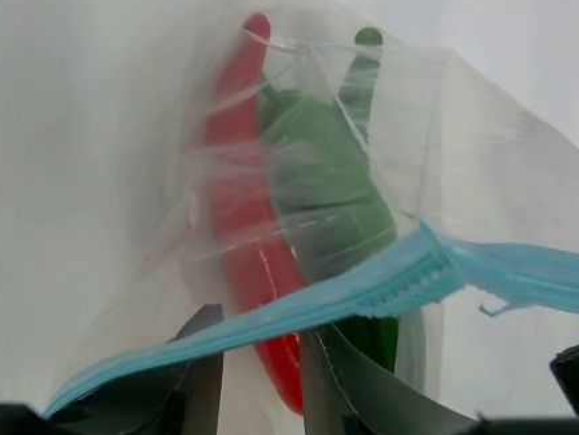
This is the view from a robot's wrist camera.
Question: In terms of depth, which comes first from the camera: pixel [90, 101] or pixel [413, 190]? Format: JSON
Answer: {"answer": "pixel [90, 101]"}

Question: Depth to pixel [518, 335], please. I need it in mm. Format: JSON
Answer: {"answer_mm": 351}

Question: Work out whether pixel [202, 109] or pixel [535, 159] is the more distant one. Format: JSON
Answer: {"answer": "pixel [535, 159]"}

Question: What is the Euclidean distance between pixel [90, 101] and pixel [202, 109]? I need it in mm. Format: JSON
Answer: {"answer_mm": 43}

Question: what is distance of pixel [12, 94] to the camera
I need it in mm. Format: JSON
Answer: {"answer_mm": 165}

